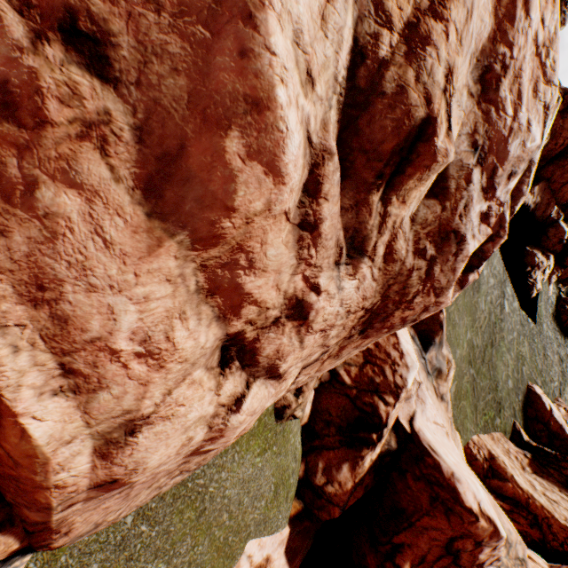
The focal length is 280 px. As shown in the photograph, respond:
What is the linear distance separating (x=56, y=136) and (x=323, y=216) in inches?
64.9

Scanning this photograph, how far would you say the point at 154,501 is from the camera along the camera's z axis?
12.7ft

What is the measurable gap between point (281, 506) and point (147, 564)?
3.08m

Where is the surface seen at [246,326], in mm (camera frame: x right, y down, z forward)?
(-316, 353, 2381)

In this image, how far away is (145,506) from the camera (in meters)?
3.79

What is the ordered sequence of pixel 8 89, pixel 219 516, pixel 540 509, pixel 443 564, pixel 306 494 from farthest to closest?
pixel 540 509
pixel 443 564
pixel 306 494
pixel 219 516
pixel 8 89

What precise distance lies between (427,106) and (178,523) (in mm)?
5890

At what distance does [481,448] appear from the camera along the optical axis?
2402 cm

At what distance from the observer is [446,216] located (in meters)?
3.07

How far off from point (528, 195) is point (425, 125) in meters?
51.3

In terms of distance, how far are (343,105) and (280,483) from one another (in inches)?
269

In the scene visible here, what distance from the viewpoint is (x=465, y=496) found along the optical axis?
6.99m

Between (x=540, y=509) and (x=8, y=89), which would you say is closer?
(x=8, y=89)

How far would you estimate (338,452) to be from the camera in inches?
284

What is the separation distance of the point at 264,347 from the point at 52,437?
159cm

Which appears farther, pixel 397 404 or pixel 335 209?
pixel 397 404

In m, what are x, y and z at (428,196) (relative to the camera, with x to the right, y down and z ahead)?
(1.53, -0.93, 3.01)

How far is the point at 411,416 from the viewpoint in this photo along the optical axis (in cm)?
872

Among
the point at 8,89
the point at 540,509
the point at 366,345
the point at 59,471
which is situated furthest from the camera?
the point at 540,509

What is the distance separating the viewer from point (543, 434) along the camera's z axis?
3066cm

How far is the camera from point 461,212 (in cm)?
310

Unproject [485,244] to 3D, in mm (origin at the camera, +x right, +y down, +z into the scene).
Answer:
(2515, -494, 3553)

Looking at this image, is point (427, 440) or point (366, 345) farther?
point (427, 440)
